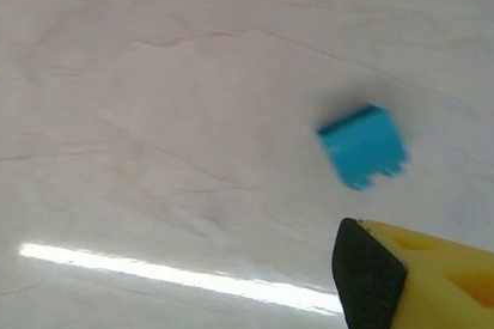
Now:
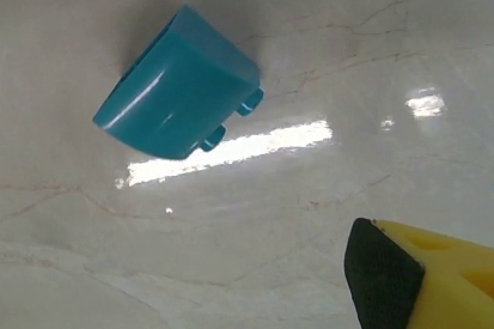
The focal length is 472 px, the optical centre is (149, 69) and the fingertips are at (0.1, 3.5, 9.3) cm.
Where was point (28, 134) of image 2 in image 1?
[236, 143]
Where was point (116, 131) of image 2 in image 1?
[337, 156]
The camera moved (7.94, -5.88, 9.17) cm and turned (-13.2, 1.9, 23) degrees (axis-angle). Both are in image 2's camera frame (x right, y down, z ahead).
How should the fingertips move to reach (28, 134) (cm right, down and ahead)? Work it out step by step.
In image 1: (236, 143)
Lens distortion: small
Corrected for the turn = (236, 143) rotated by (13.2, -1.9, -23) degrees = (220, 0)
Shift in x = 220 - 28 = 192 px
Pixels from centre = 220 - 149 = 71 px
Depth = (focal length * move right - pixels from centre * move ahead) / shift = (472 * 7.94 - 71 * 9.17) / 192 = (3747.68 - 651.07) / 192 = 3096.61 / 192 = 16.1 cm
Right of the camera = (x - centre x) * depth / focal length = (28 - 149) * 16.1 / 472 = -4.1 cm
Down from the camera = (y - centre y) * depth / focal length = (134 - 69) * 16.1 / 472 = 2.2 cm
Offset = (right, down, depth) - fingertips = (-4.1, 2.2, 16.1) - (0.1, 3.5, 9.3) = (-4.2, -1.3, 6.8) cm
Between the fingers? no
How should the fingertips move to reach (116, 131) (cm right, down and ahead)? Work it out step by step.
In image 1: (337, 156)
Lens distortion: small
Corrected for the turn = (337, 156) rotated by (13.2, -1.9, -23) degrees = (317, -27)
Shift in x = 317 - 116 = 201 px
Pixels from centre = 317 - 149 = 168 px
Depth = (focal length * move right - pixels from centre * move ahead) / shift = (472 * 7.94 - 168 * 9.17) / 201 = (3747.68 - 1540.56) / 201 = 2207.12 / 201 = 11.0 cm
Right of the camera = (x - centre x) * depth / focal length = (116 - 149) * 11.0 / 472 = -0.8 cm
Down from the camera = (y - centre y) * depth / focal length = (131 - 69) * 11.0 / 472 = 1.4 cm
Offset = (right, down, depth) - fingertips = (-0.8, 1.4, 11.0) - (0.1, 3.5, 9.3) = (-0.9, -2.1, 1.7) cm
Between the fingers? no
